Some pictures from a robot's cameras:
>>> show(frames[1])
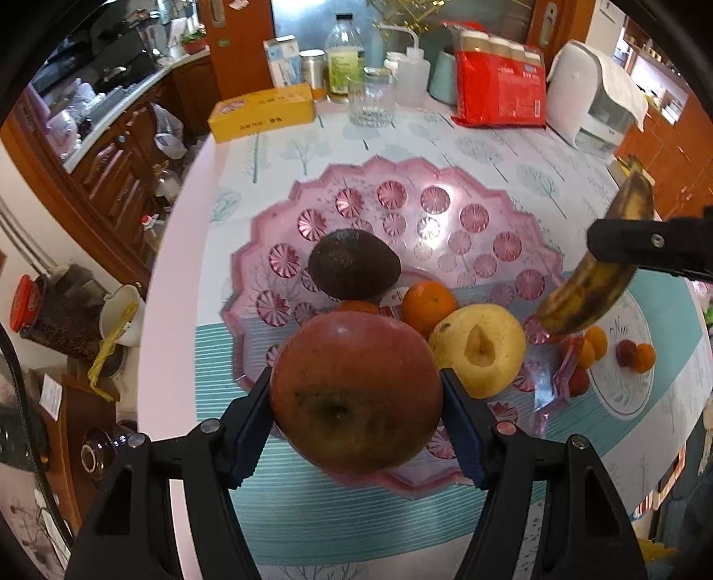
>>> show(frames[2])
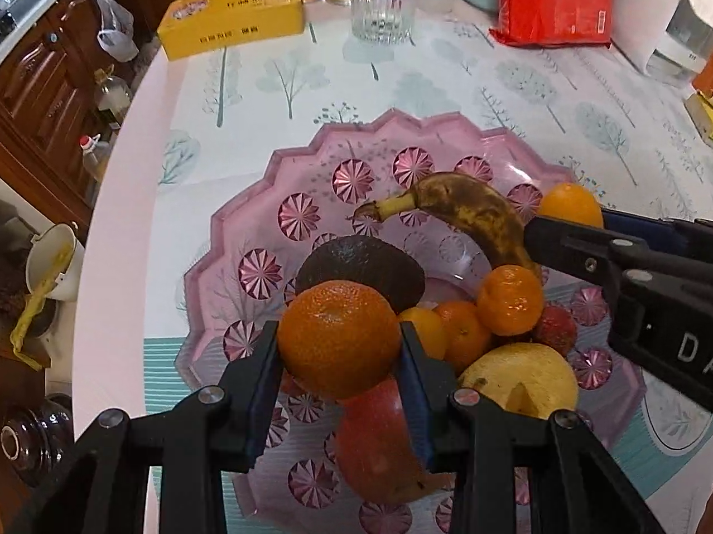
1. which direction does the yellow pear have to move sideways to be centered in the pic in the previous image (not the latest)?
Left
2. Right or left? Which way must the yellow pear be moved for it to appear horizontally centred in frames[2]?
Left
